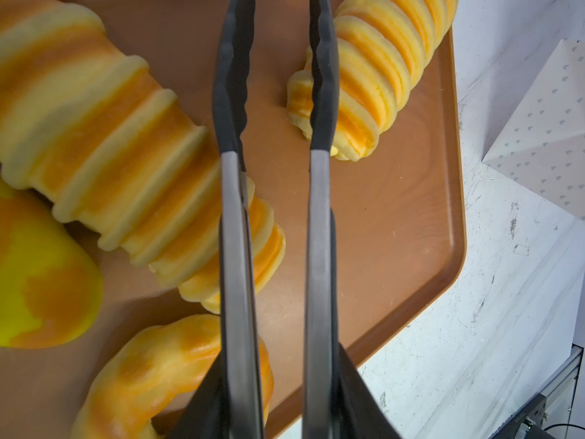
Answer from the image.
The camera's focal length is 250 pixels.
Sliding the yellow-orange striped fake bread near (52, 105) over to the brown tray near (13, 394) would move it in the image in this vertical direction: down.
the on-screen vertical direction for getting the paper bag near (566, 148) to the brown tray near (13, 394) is down
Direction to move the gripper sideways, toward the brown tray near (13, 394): left.
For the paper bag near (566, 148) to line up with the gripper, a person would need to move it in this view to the left.
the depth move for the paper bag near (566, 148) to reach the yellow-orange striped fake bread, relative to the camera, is closer
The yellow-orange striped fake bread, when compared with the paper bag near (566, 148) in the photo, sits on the left.
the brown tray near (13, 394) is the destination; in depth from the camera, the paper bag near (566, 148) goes closer
